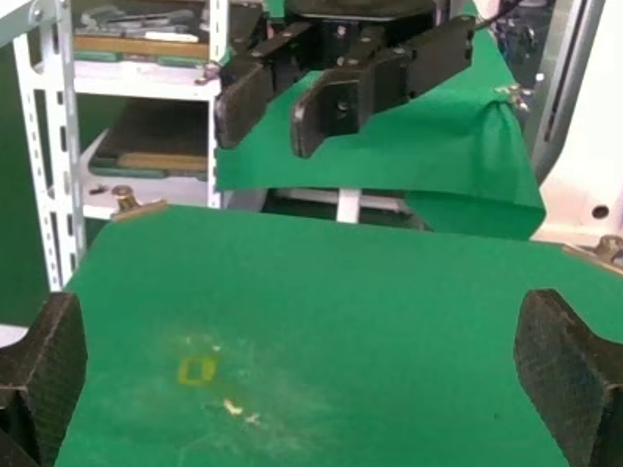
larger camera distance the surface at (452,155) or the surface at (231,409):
surface at (452,155)
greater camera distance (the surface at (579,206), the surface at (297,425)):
surface at (579,206)
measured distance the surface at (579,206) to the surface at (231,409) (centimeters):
157
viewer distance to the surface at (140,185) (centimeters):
174
